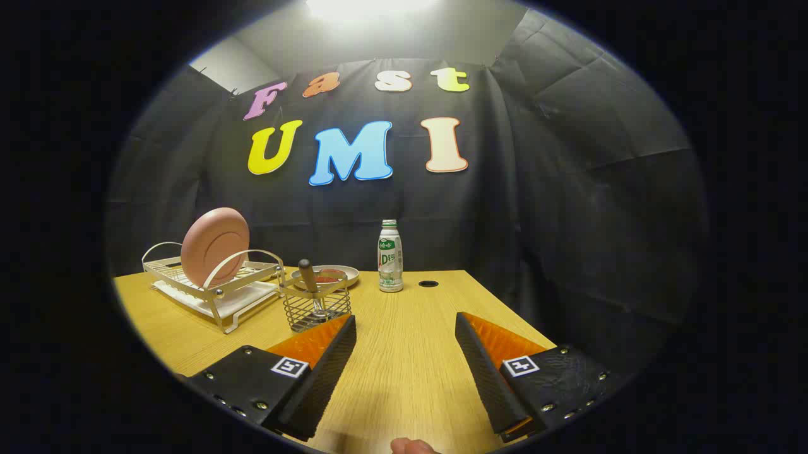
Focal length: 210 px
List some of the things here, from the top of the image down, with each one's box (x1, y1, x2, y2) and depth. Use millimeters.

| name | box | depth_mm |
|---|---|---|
| orange letter | [420, 117, 468, 173] | 726 |
| yellow letter | [248, 120, 302, 175] | 726 |
| blue letter | [309, 121, 393, 186] | 727 |
| white green bottle | [377, 219, 403, 293] | 479 |

